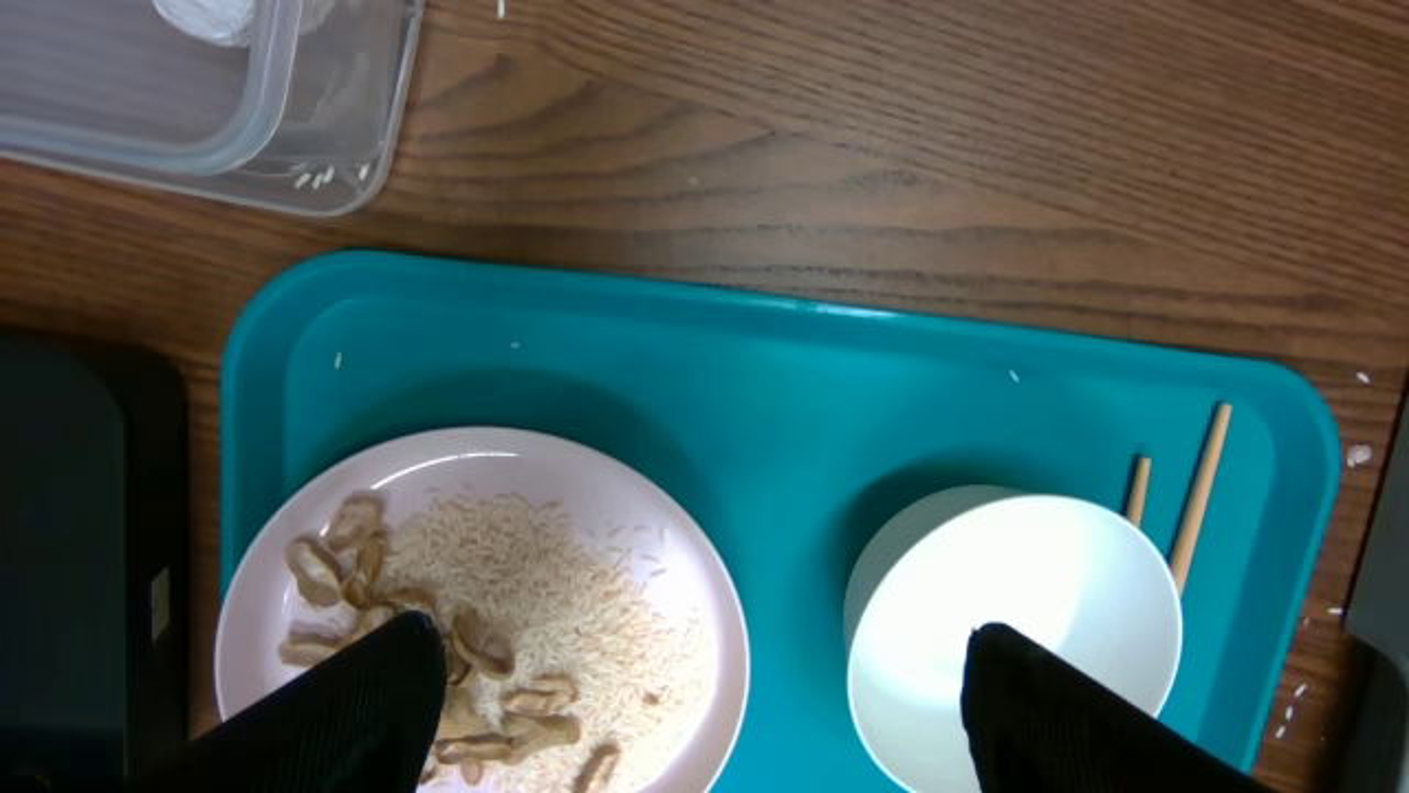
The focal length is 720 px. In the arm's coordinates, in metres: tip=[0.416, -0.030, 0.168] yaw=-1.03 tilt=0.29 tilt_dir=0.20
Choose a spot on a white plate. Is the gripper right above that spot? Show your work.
White plate: pixel (423, 465)
Spot straight below the gripper: (657, 406)
Gap right in the picture: about -0.082 m
Gap up in the picture: about -0.020 m
Picture right, in the arm's axes = (cos(yaw), sin(yaw)) = (cos(-1.03), sin(-1.03)) = (0.515, -0.857)
Picture up, in the arm's axes = (-sin(yaw), cos(yaw)) = (0.857, 0.515)
Move = gap right * picture right + gap up * picture up = -0.082 * (0.515, -0.857) + (-0.020) * (0.857, 0.515) = (-0.059, 0.060) m
Target = tip + move = (0.416, -0.030) + (-0.059, 0.060) = (0.357, 0.030) m
Length of the move = sqrt((-0.059)^2 + 0.060^2) = 0.084 m
Lined up (within 0.02 m)? 0.084 >= 0.02, so no
